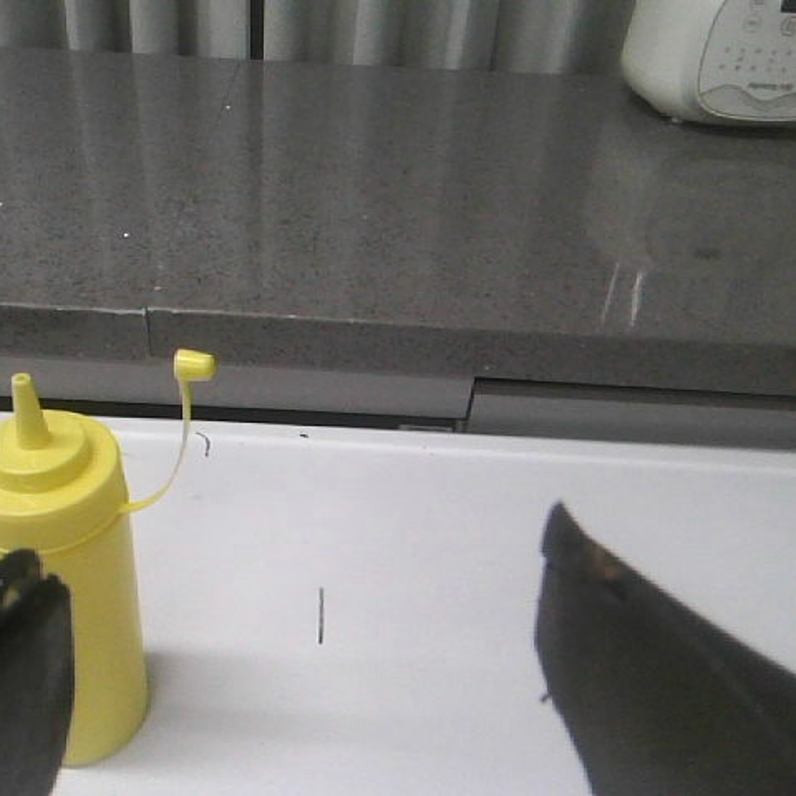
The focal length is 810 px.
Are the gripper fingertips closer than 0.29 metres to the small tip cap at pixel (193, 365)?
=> yes
